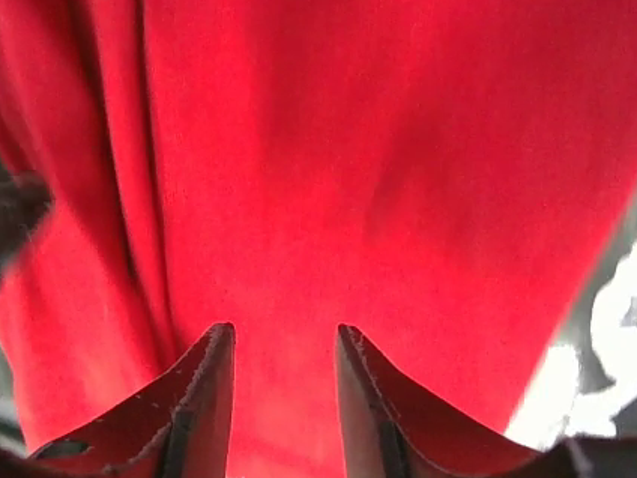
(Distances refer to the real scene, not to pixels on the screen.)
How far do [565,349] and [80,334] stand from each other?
0.17 m

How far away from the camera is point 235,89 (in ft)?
0.49

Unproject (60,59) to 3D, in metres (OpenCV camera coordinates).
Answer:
(-0.071, -0.049, 0.159)

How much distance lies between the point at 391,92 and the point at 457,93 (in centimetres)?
1.5

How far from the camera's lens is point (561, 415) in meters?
0.19

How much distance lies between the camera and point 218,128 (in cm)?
15.7

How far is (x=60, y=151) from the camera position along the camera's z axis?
6.90 inches

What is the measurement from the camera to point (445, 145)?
0.14 metres

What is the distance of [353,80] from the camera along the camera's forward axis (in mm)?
140

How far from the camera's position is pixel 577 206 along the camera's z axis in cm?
14.6

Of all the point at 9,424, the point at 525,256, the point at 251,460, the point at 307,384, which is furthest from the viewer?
the point at 9,424

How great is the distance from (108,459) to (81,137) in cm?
13.0

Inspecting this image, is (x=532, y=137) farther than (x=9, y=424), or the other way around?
(x=9, y=424)

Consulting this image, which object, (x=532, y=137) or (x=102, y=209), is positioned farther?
(x=102, y=209)

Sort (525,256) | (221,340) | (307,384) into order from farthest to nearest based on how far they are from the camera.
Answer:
(307,384)
(525,256)
(221,340)

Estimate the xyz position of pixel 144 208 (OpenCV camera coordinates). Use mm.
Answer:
(-54, -9, 180)

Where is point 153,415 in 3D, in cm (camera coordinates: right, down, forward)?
(-2.4, 2.6, 8.5)

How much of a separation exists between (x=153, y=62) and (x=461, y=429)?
0.387 ft

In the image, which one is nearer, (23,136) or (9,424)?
(23,136)

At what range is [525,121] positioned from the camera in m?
0.14

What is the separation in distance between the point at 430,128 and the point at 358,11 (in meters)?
0.03

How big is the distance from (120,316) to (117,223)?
0.04 meters

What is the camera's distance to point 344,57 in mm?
137
